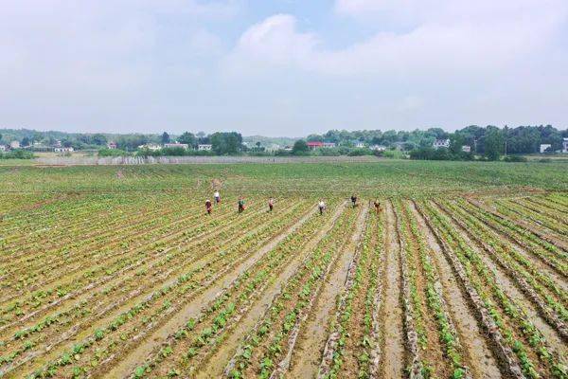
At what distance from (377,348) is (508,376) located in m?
3.01

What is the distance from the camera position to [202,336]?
11523mm

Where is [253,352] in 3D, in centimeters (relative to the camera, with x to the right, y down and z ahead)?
(-77, 411, 1071)

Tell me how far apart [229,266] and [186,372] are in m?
8.27

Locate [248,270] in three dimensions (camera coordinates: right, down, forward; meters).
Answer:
(-1.46, 3.34, 17.55)

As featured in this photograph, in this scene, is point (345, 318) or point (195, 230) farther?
point (195, 230)

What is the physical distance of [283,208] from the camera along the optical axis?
3484 centimetres

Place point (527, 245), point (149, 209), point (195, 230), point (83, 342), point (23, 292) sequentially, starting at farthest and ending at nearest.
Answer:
point (149, 209) → point (195, 230) → point (527, 245) → point (23, 292) → point (83, 342)

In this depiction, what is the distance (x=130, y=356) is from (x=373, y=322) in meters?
6.67

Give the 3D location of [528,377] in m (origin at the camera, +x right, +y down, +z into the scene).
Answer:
(5.56, 4.27, 9.67)

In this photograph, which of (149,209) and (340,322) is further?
(149,209)

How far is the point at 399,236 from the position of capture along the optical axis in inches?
935

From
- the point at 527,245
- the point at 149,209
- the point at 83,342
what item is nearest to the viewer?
the point at 83,342

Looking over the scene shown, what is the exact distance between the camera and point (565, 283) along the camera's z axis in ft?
52.4

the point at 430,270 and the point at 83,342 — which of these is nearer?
the point at 83,342

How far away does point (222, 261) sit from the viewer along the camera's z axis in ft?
62.4

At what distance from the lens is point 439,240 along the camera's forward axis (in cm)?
2283

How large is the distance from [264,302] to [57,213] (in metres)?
24.8

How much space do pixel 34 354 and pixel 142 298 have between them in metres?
4.17

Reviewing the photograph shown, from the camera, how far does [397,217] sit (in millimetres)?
30016

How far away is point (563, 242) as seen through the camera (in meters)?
22.3

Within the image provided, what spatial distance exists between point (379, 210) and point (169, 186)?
31.1 m

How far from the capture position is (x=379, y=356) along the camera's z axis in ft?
34.7
